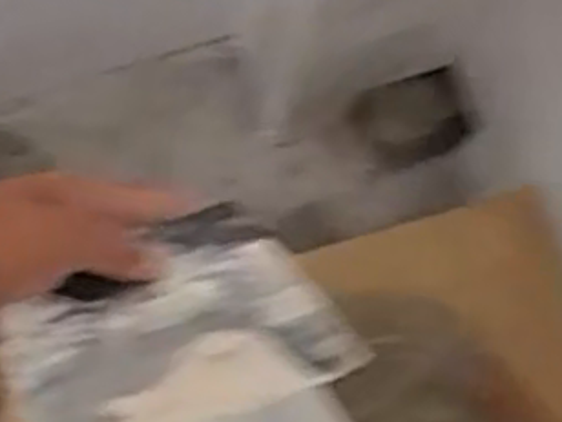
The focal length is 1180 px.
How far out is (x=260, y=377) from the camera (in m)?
0.489

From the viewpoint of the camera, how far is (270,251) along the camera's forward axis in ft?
1.743

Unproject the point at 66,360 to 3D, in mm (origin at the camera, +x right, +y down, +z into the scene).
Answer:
(-87, 60, 475)

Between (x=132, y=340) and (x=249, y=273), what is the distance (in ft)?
0.207

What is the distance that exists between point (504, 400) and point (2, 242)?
0.856 m

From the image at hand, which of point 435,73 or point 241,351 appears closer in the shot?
point 241,351

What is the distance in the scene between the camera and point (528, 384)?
1.224 meters

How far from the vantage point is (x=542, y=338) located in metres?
1.206

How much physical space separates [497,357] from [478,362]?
19 mm

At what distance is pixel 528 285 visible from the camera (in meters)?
1.204

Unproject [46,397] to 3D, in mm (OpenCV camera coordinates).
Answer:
(-92, 73, 465)

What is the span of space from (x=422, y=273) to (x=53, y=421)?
2.677 ft

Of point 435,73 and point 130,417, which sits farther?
point 435,73

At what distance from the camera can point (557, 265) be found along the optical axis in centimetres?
117.9

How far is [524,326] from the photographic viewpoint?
1212 millimetres

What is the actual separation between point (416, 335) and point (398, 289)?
7.3cm

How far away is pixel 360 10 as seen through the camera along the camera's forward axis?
3.854 ft

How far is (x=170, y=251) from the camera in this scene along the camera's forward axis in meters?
0.517

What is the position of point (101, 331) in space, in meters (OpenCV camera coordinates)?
(-0.074, 0.050, 0.487)

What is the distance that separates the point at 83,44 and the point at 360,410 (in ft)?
1.501

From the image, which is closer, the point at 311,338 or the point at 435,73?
the point at 311,338
